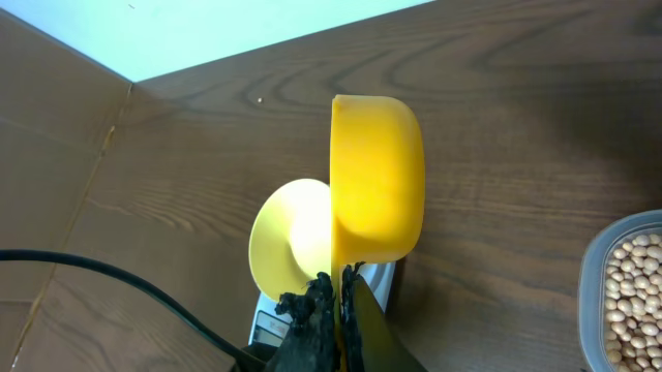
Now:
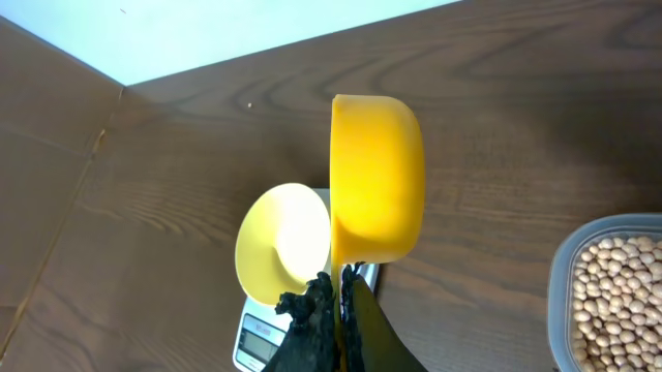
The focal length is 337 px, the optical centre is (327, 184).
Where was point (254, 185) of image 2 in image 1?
[265, 181]
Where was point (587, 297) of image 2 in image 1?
[620, 296]
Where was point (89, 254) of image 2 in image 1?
[101, 251]
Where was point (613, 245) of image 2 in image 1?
[650, 242]
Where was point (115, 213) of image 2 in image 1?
[126, 210]
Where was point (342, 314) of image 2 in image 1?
on the gripper
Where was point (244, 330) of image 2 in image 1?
[257, 327]
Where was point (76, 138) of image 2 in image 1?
[85, 136]
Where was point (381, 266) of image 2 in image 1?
[397, 263]
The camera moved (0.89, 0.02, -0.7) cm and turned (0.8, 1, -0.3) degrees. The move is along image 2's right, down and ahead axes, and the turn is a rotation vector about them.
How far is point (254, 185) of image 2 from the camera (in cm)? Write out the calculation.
In image 1: (265, 181)
Lens distortion: small
Corrected for the turn = (265, 181) rotated by (-0.8, -1, 0.3) degrees = (259, 185)
Disparity in x = 259 - 254 = 5 px, too small to triangulate
Estimated depth ≈ 49.1 cm
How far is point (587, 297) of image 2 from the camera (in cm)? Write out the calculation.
In image 1: (620, 296)
Lens distortion: small
Corrected for the turn = (620, 296) rotated by (-0.8, -1, 0.3) degrees = (611, 301)
Disparity in x = 611 - 587 = 24 px
Pixels from centre = 611 - 327 = 284 px
Depth = (focal length × move right - pixels from centre × move ahead) / disparity = (337 × 0.89 - 284 × (-0.7)) / 24 = (299.93 - (-198.8)) / 24 = 498.73 / 24 = 20.8 cm
